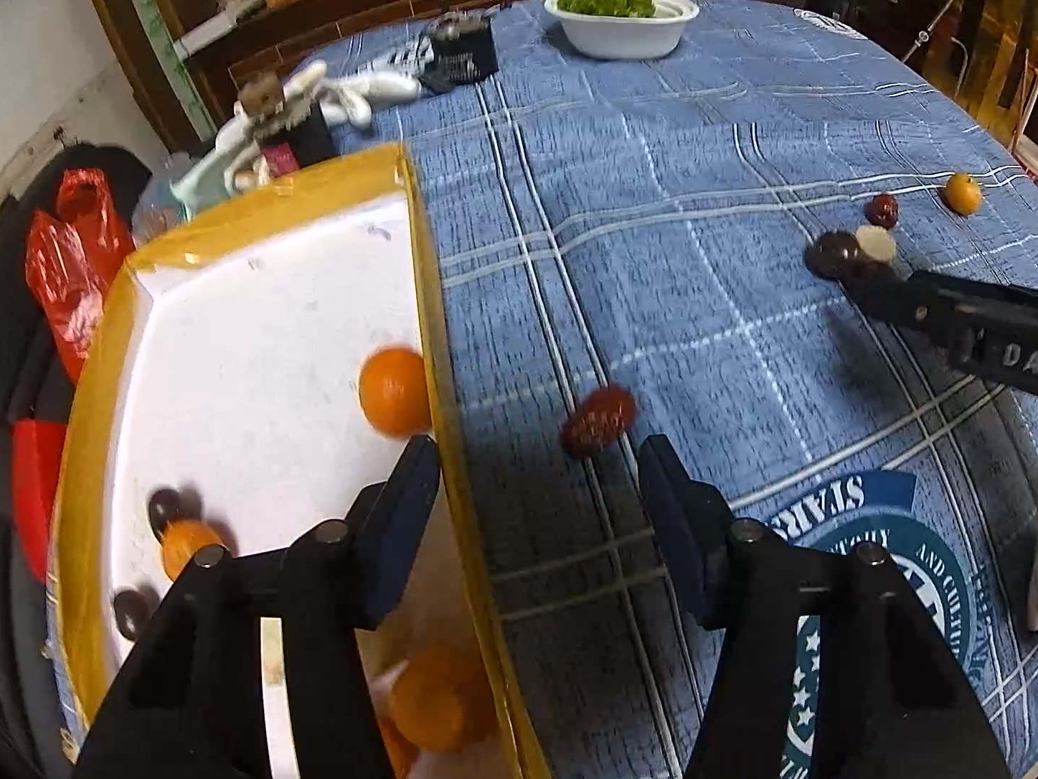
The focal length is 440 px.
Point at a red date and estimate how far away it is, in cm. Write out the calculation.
Location: (597, 421)
Edges: (565, 451), (630, 392)
Span in pixels = √((630 − 565)² + (451 − 392)²) = 88 px
Actual span ≈ 3.2 cm
Depth = focal length × actual span ÷ span in pixels = 440 × 3.2 ÷ 88 = 16.0 cm
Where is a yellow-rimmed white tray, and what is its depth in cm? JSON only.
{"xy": [427, 290], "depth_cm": 17.5}
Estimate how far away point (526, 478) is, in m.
0.157
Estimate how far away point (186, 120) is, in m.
1.045
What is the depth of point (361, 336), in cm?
20.0
